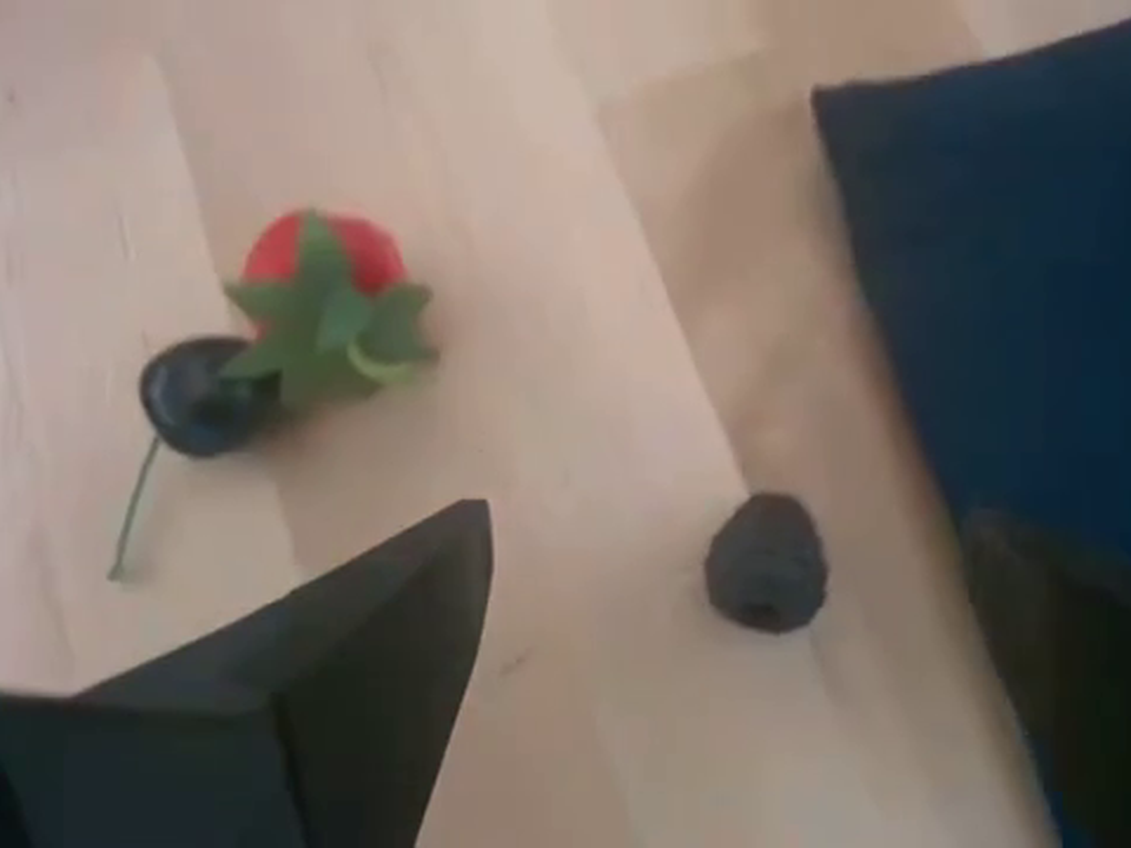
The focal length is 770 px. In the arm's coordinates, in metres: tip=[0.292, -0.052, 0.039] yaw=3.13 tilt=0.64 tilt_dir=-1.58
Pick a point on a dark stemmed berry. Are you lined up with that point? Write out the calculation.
Dark stemmed berry: at (201, 392)
Going straight down, the gripper lands at: (722, 570)
Offset right in the picture ≈ -0.095 m
Offset up in the picture ≈ 0.031 m
Picture right, in the arm's axes = (cos(yaw), sin(yaw)) = (cos(3.13), sin(3.13)) = (-1.000, 0.012)
Picture up, in the arm's axes = (-sin(yaw), cos(yaw)) = (-0.012, -1.000)
Move = offset right × picture right + offset up × picture up = -0.095 × (-1.000, 0.012) + 0.031 × (-0.012, -1.000) = (0.095, -0.032) m
Goal = tip + move = (0.292, -0.052) + (0.095, -0.032) = (0.387, -0.084) m
Length of the move = √(0.095² + (-0.032)²) = 0.100 m
Lined up (within 0.02 m)? 0.100 ≥ 0.02, so no
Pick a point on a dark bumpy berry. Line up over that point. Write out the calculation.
Dark bumpy berry: at (762, 564)
Going straight down, the gripper lands at: (722, 570)
Offset right in the picture ≈ 0.007 m
Offset up in the picture ≈ 0.000 m
Picture right, in the arm's axes = (cos(yaw), sin(yaw)) = (cos(3.13), sin(3.13)) = (-1.000, 0.012)
Picture up, in the arm's axes = (-sin(yaw), cos(yaw)) = (-0.012, -1.000)
Move = offset right × picture right + offset up × picture up = 0.007 × (-1.000, 0.012) + 0.000 × (-0.012, -1.000) = (-0.007, 0.000) m
Goal = tip + move = (0.292, -0.052) + (-0.007, 0.000) = (0.285, -0.052) m
Length of the move = √((-0.007)² + 0.000²) = 0.007 m
Lined up already (within 0.02 m)? 0.007 < 0.02, so yes
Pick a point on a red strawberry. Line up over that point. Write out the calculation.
Red strawberry: at (321, 279)
Going straight down, the gripper lands at: (722, 570)
Offset right in the picture ≈ -0.072 m
Offset up in the picture ≈ 0.050 m
Picture right, in the arm's axes = (cos(yaw), sin(yaw)) = (cos(3.13), sin(3.13)) = (-1.000, 0.012)
Picture up, in the arm's axes = (-sin(yaw), cos(yaw)) = (-0.012, -1.000)
Move = offset right × picture right + offset up × picture up = -0.072 × (-1.000, 0.012) + 0.050 × (-0.012, -1.000) = (0.071, -0.051) m
Goal = tip + move = (0.292, -0.052) + (0.071, -0.051) = (0.363, -0.103) m
Length of the move = √(0.071² + (-0.051)²) = 0.087 m
Lined up already (within 0.02 m)? 0.087 ≥ 0.02, so no
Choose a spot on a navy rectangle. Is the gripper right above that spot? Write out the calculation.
Navy rectangle: at (1115, 305)
Going straight down, the gripper lands at: (722, 570)
Offset right in the picture ≈ 0.079 m
Offset up in the picture ≈ 0.051 m
Picture right, in the arm's axes = (cos(yaw), sin(yaw)) = (cos(3.13), sin(3.13)) = (-1.000, 0.012)
Picture up, in the arm's axes = (-sin(yaw), cos(yaw)) = (-0.012, -1.000)
Move = offset right × picture right + offset up × picture up = 0.079 × (-1.000, 0.012) + 0.051 × (-0.012, -1.000) = (-0.080, -0.050) m
Goal = tip + move = (0.292, -0.052) + (-0.080, -0.050) = (0.212, -0.102) m
Length of the move = √((-0.080)² + (-0.050)²) = 0.094 m
Lined up (within 0.02 m)? 0.094 ≥ 0.02, so no
